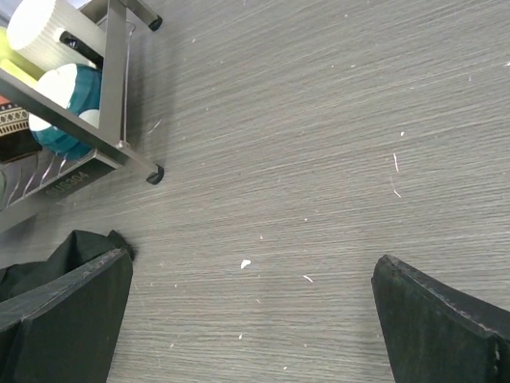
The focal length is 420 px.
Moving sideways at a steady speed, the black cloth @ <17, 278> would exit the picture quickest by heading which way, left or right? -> Left
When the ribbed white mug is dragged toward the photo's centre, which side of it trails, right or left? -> Left
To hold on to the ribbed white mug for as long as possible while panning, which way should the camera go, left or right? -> Left
